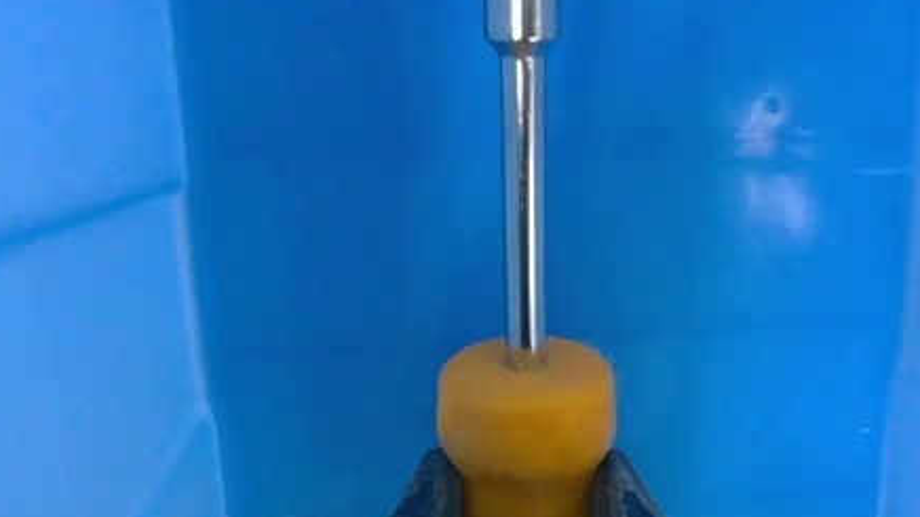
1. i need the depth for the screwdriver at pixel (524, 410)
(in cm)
12.3
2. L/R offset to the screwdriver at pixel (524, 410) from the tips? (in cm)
0.1 to the left
